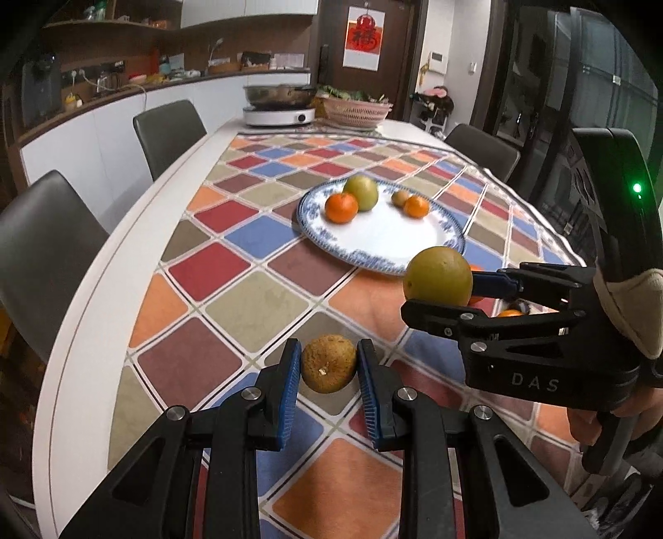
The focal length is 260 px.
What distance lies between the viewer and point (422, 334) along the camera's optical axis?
0.20 meters

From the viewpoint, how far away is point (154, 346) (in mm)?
169

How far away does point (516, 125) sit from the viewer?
1.75 m

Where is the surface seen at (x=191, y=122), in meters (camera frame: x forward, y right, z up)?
(0.715, -0.512, 0.595)

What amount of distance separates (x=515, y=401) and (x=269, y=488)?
202 millimetres

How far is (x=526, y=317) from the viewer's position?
9.2 centimetres

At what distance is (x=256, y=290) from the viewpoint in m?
0.22

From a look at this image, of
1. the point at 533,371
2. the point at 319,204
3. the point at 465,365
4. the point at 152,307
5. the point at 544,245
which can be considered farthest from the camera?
the point at 544,245

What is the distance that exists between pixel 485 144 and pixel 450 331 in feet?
3.05

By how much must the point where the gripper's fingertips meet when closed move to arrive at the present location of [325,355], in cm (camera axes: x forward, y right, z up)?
(-2.7, -0.1, 0.4)

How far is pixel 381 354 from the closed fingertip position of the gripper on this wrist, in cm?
7.4

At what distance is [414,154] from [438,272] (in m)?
0.59

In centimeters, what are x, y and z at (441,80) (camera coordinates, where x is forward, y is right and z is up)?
(164.1, 104.6, 187.1)

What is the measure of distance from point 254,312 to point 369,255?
0.12 meters

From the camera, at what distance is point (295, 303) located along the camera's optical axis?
0.22m

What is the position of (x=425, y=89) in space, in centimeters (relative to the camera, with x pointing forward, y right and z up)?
(172.6, 89.2, 177.5)

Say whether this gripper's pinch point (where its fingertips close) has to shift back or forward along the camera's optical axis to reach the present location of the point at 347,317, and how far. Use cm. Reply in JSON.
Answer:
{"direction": "forward", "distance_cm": 8.1}

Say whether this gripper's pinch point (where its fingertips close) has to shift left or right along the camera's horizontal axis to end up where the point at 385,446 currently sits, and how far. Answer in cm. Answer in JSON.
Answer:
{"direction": "right", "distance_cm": 1.7}

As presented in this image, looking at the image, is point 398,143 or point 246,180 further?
point 398,143

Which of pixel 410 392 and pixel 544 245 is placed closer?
pixel 410 392

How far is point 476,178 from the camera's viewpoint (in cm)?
55.7

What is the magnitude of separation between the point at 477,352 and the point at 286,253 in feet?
0.70

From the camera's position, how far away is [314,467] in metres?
0.13

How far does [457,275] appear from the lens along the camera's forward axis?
0.14 meters

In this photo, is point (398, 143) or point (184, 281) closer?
point (184, 281)

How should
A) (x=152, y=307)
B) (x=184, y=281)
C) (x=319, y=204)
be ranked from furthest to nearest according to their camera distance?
(x=319, y=204) → (x=184, y=281) → (x=152, y=307)

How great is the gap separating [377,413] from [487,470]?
0.04 meters
